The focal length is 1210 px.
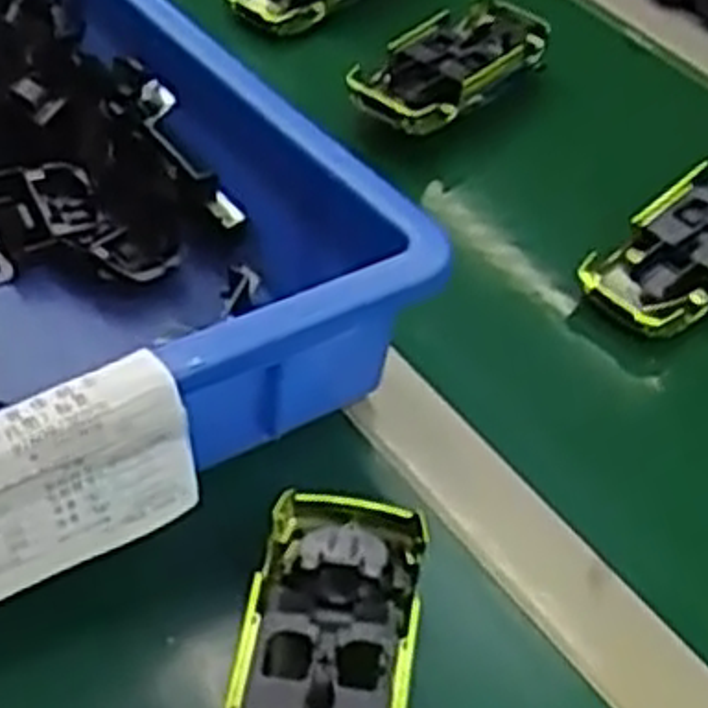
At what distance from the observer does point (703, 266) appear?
1.836 ft

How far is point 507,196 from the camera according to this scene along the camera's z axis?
2.481ft

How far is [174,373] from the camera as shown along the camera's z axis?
390mm

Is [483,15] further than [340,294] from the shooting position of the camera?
Yes

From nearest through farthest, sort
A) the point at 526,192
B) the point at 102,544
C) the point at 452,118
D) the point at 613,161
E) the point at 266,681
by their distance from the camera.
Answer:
the point at 266,681
the point at 102,544
the point at 452,118
the point at 526,192
the point at 613,161

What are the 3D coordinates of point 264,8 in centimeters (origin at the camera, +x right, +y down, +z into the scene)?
(-5.4, -20.7, 74.0)

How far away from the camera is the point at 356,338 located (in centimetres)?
44.1

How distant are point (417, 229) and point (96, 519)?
0.158 metres

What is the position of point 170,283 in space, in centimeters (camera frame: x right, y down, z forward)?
(-7.8, -3.0, 51.6)

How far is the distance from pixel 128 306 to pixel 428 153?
23.1 cm

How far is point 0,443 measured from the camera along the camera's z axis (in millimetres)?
355

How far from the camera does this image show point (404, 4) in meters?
0.770

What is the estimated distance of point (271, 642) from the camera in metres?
0.367

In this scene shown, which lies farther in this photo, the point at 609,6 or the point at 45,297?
the point at 609,6

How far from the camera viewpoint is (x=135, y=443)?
384 mm

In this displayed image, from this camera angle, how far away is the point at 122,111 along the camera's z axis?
0.559 metres

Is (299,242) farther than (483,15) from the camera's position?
No

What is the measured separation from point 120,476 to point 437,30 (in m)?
0.388

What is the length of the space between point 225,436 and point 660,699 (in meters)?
0.179

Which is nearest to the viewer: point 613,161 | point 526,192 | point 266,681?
point 266,681

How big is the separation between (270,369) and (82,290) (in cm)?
13.1

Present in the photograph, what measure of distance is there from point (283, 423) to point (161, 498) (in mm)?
76

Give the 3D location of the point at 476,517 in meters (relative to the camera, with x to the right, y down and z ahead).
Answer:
(0.046, 0.062, 0.454)
